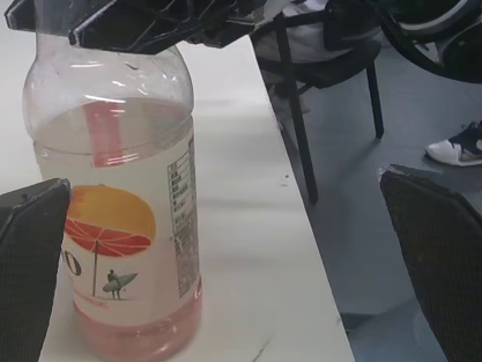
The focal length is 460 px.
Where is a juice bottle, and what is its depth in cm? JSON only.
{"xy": [108, 116], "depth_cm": 14.8}
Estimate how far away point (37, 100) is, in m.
0.15
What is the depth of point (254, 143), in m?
0.36
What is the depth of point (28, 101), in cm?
15.8
